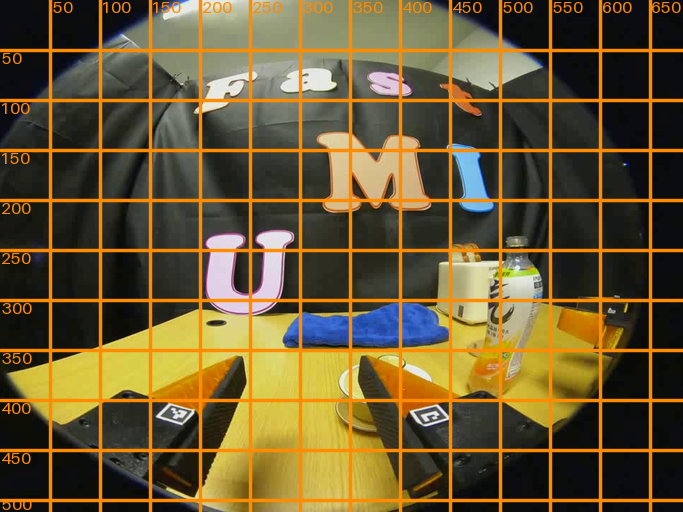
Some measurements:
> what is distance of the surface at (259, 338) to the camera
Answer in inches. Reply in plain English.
It's about 16 inches away.
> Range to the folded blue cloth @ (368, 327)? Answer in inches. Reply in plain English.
About 17 inches.
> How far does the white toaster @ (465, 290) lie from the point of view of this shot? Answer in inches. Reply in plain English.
That's 19 inches.
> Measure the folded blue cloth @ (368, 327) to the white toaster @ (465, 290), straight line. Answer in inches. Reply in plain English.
It's about 10 inches.
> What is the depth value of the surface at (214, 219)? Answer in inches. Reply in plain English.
It's roughly 25 inches from the lens.
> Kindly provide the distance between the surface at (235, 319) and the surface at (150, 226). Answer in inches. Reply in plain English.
Estimated: 16 inches.
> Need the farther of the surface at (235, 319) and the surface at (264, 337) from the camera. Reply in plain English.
Farther: the surface at (235, 319)
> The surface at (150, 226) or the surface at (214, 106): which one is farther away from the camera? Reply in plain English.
Looks like the surface at (214, 106).
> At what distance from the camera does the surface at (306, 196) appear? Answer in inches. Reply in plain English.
Estimated at 26 inches.
